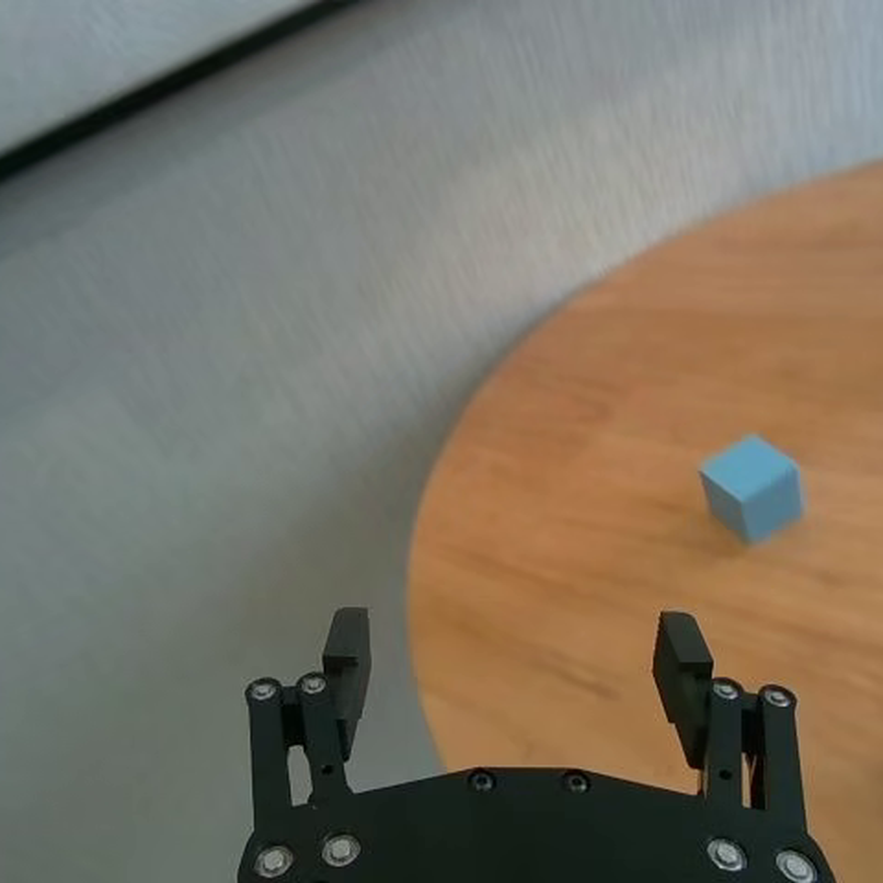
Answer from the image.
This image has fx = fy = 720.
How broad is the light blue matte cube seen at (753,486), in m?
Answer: 0.043 metres, roughly.
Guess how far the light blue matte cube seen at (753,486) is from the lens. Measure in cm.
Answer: That's 30.8 centimetres.
